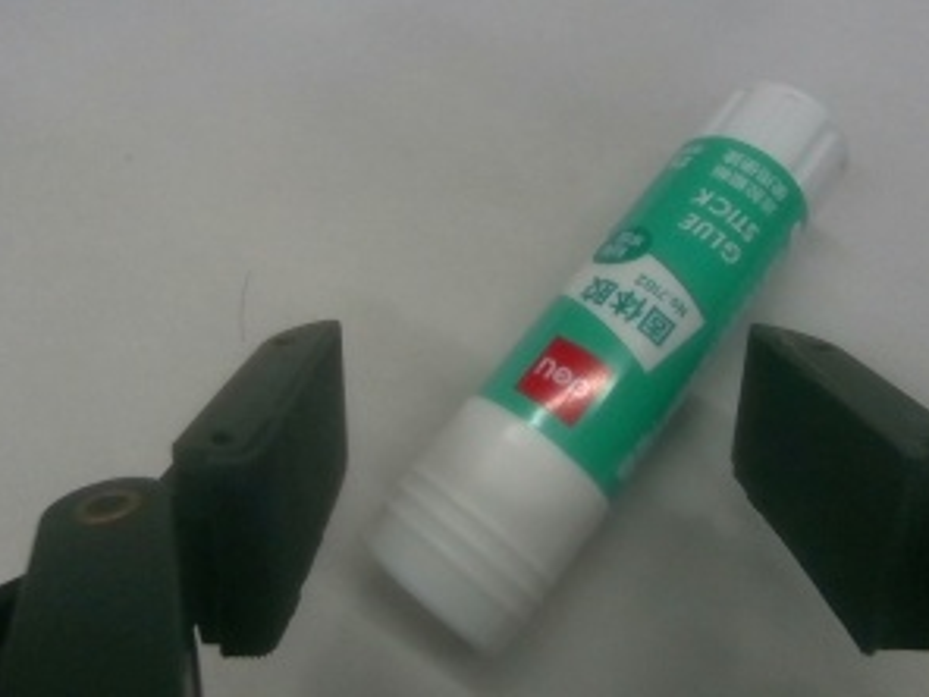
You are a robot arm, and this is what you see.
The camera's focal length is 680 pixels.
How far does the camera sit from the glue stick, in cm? 8.7 centimeters
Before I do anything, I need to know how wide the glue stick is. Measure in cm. 2.2 centimeters
